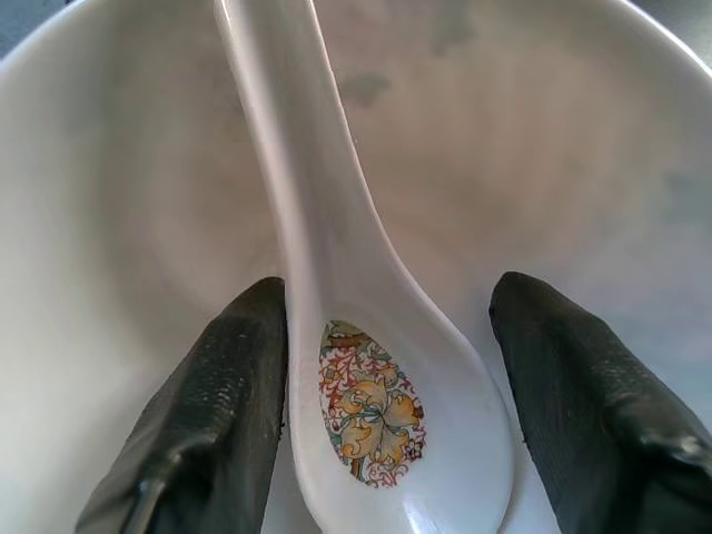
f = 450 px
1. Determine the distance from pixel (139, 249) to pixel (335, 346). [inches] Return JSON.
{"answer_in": 2.0}
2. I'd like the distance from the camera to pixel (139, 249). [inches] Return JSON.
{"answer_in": 4.0}
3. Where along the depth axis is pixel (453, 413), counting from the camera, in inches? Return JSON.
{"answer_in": 4.2}
